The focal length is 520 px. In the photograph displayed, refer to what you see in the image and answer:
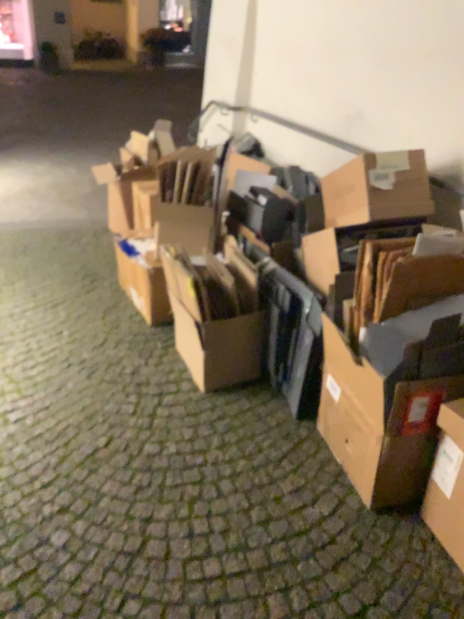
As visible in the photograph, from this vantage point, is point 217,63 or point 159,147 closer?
point 159,147

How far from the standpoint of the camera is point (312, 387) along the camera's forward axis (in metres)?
2.19

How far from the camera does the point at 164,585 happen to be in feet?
4.61

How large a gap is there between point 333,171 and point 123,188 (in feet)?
6.08

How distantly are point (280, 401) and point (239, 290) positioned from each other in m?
0.50

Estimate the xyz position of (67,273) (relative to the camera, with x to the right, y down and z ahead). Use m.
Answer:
(-1.01, -0.18, 3.23)

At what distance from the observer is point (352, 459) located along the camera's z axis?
5.65 feet

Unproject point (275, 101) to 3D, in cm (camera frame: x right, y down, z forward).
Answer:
(28, -128, 330)

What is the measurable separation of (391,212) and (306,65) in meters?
1.41

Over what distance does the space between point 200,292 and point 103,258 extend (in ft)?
5.36

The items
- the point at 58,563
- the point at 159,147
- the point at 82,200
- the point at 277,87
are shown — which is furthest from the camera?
the point at 82,200

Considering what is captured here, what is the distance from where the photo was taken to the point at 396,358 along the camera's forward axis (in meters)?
1.40

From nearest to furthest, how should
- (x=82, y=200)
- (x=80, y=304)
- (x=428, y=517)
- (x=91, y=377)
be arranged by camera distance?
(x=428, y=517)
(x=91, y=377)
(x=80, y=304)
(x=82, y=200)

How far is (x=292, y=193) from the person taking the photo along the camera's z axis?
2.41 metres

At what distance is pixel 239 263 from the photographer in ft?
7.18

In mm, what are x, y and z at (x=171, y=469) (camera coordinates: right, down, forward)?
(-205, 573, 1794)

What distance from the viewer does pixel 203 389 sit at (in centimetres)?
217

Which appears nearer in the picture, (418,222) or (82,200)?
(418,222)

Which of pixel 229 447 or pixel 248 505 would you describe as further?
pixel 229 447

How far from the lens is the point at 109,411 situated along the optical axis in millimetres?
2059

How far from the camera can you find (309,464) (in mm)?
1842

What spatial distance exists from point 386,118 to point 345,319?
1.09 metres

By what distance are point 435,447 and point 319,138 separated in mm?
1893
